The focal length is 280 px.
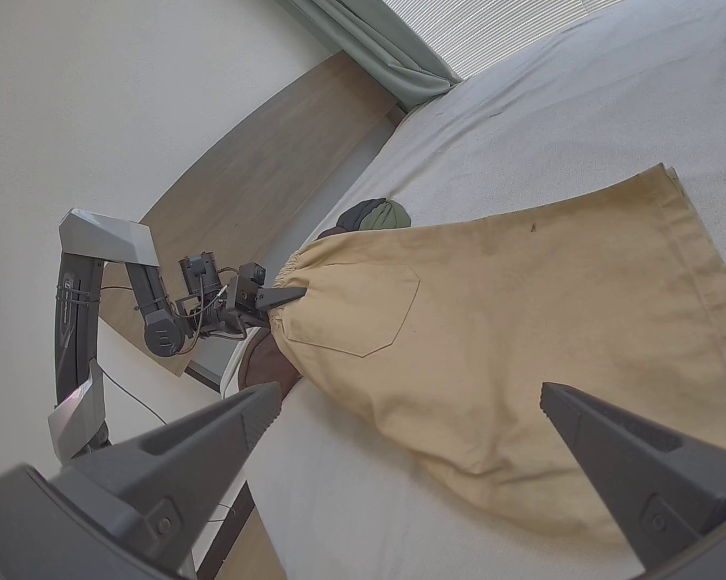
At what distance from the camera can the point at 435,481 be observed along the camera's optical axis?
7.85 inches

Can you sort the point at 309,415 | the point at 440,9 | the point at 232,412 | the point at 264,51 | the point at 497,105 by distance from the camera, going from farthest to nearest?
the point at 264,51
the point at 440,9
the point at 497,105
the point at 309,415
the point at 232,412

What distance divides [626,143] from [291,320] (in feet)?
1.392

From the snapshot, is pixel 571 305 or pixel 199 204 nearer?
pixel 571 305

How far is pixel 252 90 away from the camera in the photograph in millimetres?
953

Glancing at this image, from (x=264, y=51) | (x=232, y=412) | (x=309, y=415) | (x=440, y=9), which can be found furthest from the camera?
(x=264, y=51)

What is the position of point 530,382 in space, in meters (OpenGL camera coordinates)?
(0.112, -0.068, -0.172)

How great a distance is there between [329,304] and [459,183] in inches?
12.20

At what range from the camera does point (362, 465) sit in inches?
10.41

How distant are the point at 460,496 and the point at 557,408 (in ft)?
0.436

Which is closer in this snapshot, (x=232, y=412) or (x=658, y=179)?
(x=232, y=412)

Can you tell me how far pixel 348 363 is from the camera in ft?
0.864

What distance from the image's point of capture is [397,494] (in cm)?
21.6

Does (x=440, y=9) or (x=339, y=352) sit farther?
(x=440, y=9)

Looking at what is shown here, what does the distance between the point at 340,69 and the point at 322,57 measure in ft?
0.422

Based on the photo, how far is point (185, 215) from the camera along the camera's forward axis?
0.852 metres

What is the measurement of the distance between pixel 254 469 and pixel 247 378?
0.198 metres

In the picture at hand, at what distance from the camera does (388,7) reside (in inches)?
31.38

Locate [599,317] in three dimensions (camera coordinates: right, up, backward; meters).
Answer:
(0.162, -0.025, -0.156)

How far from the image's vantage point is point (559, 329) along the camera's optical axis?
176 millimetres

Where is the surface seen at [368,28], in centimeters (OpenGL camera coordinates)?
(-1.9, 110.6, -90.0)

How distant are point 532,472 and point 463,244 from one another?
0.211m

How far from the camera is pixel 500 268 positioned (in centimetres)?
24.2
